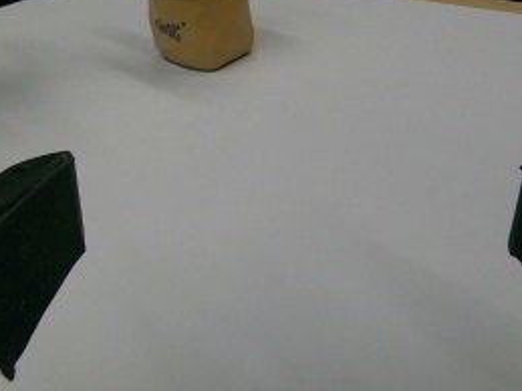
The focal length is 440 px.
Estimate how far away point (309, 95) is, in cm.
29.5
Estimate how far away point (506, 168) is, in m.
0.220
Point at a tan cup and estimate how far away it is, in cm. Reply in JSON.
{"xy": [200, 23], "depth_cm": 31.5}
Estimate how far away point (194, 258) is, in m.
0.190
